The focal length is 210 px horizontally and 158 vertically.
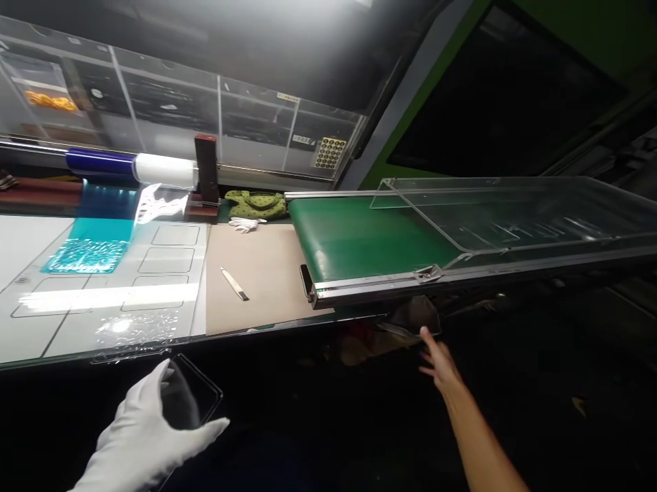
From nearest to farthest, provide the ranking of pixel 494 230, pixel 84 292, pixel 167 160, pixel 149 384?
pixel 149 384
pixel 84 292
pixel 167 160
pixel 494 230

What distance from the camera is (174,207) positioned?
572 mm

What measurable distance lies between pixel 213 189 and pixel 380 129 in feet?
2.21

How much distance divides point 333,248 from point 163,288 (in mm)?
433

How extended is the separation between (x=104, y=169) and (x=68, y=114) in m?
0.19

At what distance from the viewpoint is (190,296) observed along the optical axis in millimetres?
494

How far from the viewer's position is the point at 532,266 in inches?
22.50

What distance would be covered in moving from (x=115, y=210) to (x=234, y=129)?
0.48 m

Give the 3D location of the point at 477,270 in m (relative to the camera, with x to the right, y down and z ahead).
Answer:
(0.331, 0.072, 0.497)

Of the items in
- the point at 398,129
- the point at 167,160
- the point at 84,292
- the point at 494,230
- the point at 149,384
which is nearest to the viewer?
the point at 149,384

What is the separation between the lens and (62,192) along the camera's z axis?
1.761 ft

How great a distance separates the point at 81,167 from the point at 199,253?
0.40m

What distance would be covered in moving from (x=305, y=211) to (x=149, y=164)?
18.12 inches

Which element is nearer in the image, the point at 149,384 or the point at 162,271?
the point at 149,384

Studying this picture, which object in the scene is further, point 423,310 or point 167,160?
point 423,310

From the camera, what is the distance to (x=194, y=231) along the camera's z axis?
0.67 metres

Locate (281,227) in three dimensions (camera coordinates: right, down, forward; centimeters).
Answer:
(-18.6, -9.5, 81.6)

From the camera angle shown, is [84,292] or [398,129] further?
[398,129]

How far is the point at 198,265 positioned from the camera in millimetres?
572

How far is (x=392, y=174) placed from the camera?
102.2 cm

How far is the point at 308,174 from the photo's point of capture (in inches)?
34.46

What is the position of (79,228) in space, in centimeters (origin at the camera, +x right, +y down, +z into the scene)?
(-69.0, -6.6, 54.1)

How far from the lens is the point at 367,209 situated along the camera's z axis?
0.67 m
